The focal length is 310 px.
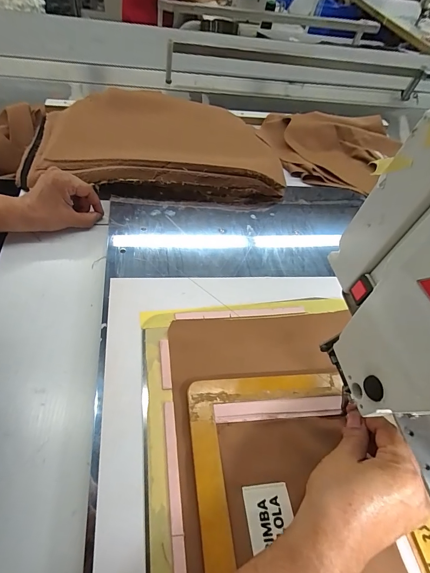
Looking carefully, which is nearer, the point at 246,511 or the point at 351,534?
the point at 351,534

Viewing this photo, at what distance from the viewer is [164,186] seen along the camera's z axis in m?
0.506

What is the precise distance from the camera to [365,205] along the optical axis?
24.9 centimetres

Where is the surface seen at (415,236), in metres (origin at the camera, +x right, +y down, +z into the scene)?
(0.120, -0.029, 0.205)

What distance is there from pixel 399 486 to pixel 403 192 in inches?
8.05

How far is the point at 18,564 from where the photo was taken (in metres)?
0.220

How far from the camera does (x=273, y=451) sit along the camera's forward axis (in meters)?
0.295

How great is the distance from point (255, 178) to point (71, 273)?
328 mm

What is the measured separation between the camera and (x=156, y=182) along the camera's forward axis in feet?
1.638

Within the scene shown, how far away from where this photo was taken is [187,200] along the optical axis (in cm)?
53.5

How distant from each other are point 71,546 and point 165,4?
1420 mm

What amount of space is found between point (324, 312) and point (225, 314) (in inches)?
5.17

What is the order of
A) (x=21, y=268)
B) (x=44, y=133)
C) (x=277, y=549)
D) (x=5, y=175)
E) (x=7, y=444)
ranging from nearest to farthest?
(x=277, y=549) → (x=7, y=444) → (x=21, y=268) → (x=44, y=133) → (x=5, y=175)

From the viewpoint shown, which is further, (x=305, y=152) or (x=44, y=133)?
(x=305, y=152)

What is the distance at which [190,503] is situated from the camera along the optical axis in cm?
25.2

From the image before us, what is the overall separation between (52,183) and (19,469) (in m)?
0.341

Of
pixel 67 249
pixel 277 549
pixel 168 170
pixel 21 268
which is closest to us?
pixel 277 549

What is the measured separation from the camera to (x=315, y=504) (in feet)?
0.750

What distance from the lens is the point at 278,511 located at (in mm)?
263

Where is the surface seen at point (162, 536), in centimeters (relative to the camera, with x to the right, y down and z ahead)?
(-4.4, 20.4, 23.6)

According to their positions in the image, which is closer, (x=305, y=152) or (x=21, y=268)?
(x=21, y=268)

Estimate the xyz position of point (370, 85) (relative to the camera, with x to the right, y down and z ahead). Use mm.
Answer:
(469, -613, 1051)

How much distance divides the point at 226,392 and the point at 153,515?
0.415ft
